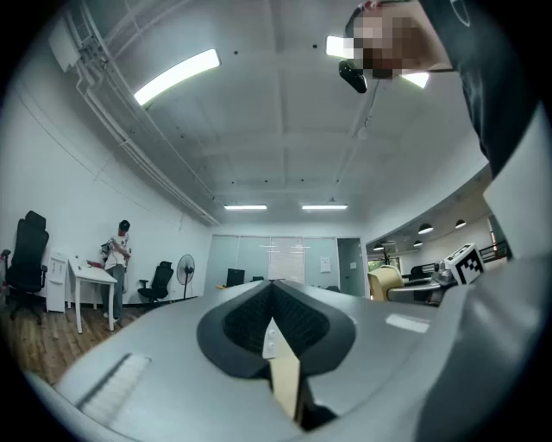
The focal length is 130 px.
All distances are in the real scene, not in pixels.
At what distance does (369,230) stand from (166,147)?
21.547 ft

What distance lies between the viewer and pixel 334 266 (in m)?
4.049

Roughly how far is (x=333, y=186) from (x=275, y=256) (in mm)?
3047

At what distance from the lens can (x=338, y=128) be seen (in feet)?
7.546

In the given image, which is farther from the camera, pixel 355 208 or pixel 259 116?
pixel 355 208

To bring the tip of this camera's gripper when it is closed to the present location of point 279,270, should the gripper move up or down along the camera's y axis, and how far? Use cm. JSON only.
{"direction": "down", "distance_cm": 163.4}

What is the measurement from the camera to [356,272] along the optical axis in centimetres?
416.2

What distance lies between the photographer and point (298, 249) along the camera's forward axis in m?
4.358

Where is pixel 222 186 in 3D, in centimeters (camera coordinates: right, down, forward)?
(-182.4, -115.0, 430.3)

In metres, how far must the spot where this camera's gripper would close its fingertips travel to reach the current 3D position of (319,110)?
3.014

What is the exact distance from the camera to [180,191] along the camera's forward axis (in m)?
2.646

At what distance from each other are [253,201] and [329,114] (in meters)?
3.700

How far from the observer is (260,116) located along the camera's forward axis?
219.7cm

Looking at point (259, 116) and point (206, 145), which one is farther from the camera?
point (206, 145)

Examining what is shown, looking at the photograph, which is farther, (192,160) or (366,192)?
(366,192)

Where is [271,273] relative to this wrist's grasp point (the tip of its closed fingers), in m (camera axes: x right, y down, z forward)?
(-0.102, 1.719, 3.986)

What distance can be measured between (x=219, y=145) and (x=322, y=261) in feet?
14.963

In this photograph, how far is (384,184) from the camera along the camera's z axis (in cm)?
338.7

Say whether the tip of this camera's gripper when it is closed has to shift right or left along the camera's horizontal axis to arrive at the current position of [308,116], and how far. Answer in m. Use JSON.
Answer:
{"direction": "right", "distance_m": 0.678}

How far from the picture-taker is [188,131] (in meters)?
2.335

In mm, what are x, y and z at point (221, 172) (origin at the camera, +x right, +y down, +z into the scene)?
(-1609, -1446, 3665)

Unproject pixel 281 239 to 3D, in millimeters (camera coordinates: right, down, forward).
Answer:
(265, 705, 4530)

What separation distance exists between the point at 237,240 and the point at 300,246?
89.58 inches

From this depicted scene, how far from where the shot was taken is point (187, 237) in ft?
11.981

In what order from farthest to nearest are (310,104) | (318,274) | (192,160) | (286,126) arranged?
(318,274) > (192,160) > (286,126) > (310,104)

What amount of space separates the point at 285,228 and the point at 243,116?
361.0cm

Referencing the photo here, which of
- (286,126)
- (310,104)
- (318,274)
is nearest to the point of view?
(310,104)
